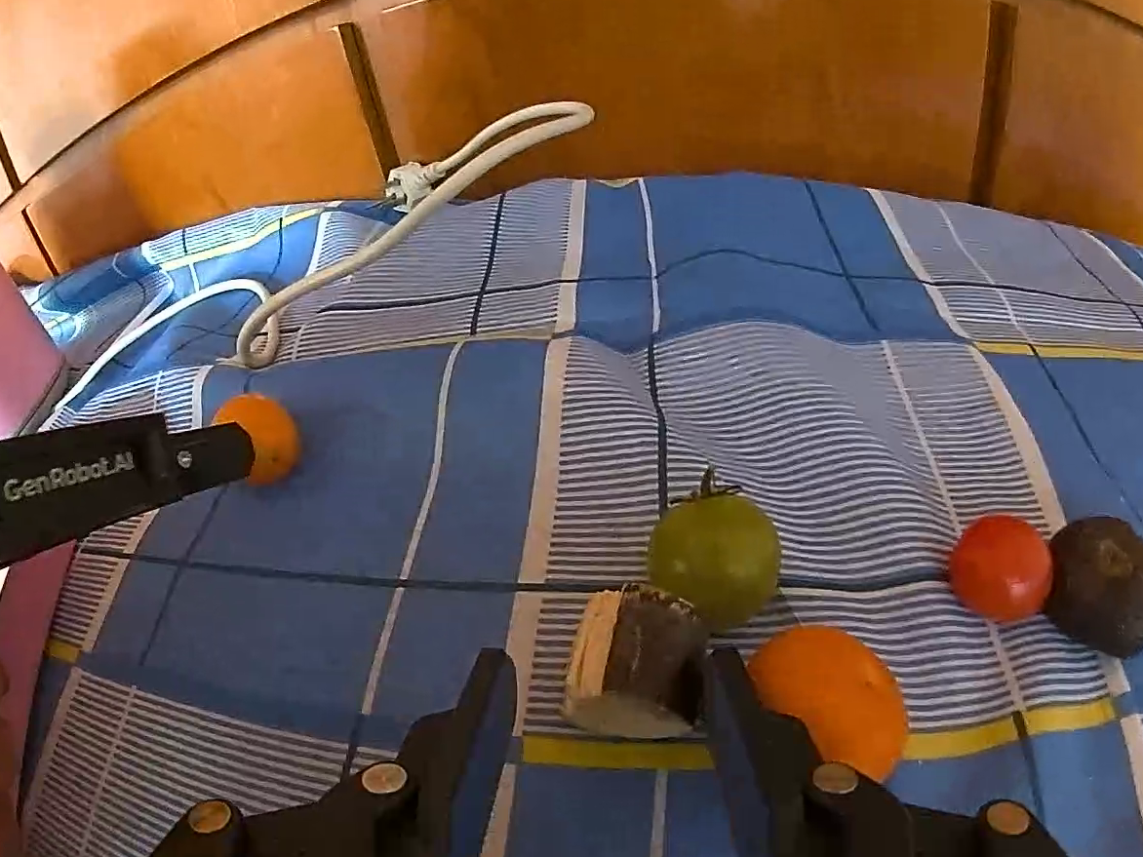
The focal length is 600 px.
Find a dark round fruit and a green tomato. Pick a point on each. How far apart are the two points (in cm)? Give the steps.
Dark round fruit: at (1107, 587), depth ≈ 11.9 cm
Green tomato: at (717, 561), depth ≈ 13.6 cm
Difference across the image ≈ 11.0 cm
Depth difference = 13.6 - 11.9 = 1.7 cm
Total distance = √(difference across the image² + depth difference²) = √(11.0² + 1.7²) = 11.1 cm
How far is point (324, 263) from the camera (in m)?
0.306
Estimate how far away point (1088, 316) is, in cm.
21.7
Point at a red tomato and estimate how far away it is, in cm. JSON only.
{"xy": [1000, 567], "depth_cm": 13.0}
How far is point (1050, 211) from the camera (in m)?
0.301
